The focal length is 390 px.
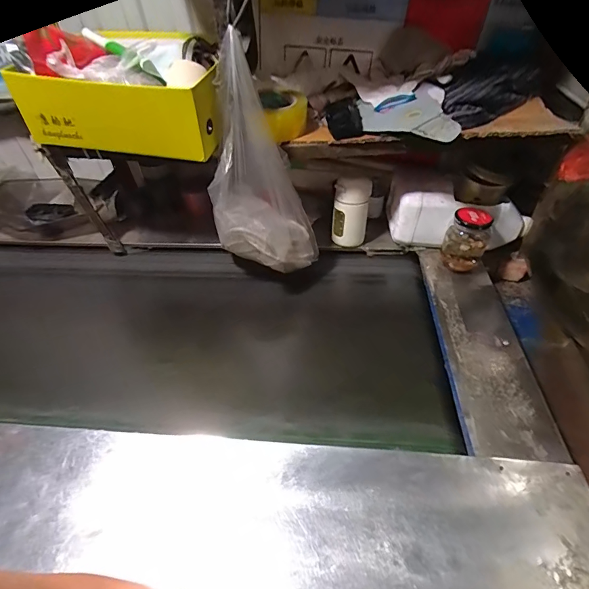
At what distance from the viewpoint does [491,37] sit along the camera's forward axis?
79.4cm

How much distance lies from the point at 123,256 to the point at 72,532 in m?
0.605

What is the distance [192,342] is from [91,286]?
27.5 centimetres

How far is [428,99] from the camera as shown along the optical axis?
0.699 m

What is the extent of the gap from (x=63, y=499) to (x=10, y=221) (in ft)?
2.360

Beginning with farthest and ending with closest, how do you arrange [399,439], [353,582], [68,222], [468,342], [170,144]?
[68,222]
[170,144]
[468,342]
[399,439]
[353,582]

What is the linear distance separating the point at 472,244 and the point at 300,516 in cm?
59.5

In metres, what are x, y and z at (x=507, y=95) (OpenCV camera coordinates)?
(0.392, -0.366, 0.720)

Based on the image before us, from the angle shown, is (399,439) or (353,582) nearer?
(353,582)

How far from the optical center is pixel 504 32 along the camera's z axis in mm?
785

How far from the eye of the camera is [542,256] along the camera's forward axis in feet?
2.648

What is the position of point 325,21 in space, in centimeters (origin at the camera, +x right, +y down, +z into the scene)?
(6.3, -56.1, 80.3)

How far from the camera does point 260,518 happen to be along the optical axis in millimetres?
479

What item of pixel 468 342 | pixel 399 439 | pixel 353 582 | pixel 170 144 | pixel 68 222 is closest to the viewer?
pixel 353 582

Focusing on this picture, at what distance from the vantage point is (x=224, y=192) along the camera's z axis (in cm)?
73.2

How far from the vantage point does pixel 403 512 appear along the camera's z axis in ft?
1.585

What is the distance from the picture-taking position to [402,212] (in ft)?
2.803

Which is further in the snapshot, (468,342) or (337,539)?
(468,342)

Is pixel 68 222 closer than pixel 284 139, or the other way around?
pixel 284 139

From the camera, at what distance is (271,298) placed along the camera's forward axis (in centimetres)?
82.8

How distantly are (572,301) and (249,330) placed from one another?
655mm

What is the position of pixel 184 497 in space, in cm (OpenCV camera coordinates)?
(-14.1, 26.1, 50.0)

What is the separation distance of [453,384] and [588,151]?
453mm
